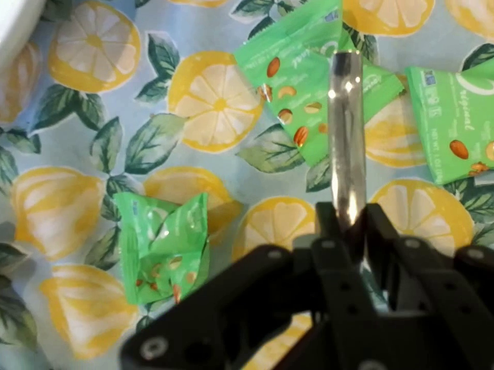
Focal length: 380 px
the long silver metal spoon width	0.015 m
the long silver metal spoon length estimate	0.081 m
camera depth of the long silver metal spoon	0.159 m
